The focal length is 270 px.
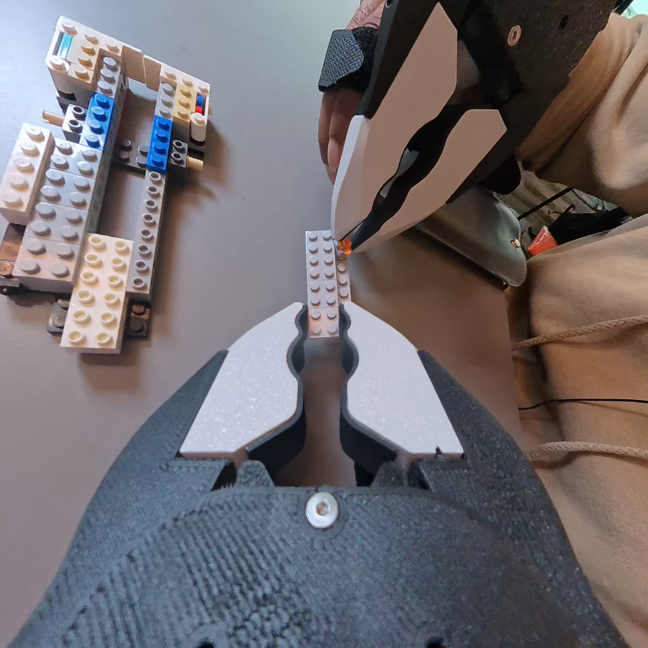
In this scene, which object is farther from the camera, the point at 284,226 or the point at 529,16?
the point at 284,226

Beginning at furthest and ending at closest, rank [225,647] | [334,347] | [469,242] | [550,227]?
[550,227], [469,242], [334,347], [225,647]

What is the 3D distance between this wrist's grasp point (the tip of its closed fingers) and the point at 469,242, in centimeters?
18.1

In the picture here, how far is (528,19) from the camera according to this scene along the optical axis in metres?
0.105

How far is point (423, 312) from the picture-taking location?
0.210 metres

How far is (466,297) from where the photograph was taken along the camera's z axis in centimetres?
24.2

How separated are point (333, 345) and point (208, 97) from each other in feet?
0.516

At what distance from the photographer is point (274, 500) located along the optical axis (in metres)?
0.051

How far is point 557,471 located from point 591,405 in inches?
2.10

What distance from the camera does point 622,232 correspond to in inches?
9.18

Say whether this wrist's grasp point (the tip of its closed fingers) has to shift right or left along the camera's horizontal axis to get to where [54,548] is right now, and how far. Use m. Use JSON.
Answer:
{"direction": "left", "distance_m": 0.090}

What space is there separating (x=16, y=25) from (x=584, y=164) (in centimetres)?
46.5

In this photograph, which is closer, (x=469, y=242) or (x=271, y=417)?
(x=271, y=417)

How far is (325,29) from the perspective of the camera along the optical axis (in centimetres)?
26.6

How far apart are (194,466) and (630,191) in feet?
1.347

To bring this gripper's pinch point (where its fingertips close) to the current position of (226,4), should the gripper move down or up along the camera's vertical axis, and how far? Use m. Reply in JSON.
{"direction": "up", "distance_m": 0.239}

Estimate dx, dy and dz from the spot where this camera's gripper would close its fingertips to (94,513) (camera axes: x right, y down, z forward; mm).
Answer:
(-44, 45, -92)

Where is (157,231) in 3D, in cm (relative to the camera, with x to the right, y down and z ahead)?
(-7.6, -4.2, 12.4)

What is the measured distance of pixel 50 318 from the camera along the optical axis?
4.17 inches

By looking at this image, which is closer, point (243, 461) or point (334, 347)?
point (243, 461)

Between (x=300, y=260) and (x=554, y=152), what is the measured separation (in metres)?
0.349

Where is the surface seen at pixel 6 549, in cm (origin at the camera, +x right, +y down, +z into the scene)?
(-10.1, 7.2, 8.6)

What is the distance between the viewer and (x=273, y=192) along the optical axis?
17.8 centimetres

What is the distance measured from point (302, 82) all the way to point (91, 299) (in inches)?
9.34

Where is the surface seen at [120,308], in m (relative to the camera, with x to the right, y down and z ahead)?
(-0.081, -0.006, 0.108)

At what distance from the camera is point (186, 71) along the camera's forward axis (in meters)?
0.175

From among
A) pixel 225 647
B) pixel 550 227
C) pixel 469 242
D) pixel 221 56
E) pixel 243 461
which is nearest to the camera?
pixel 225 647
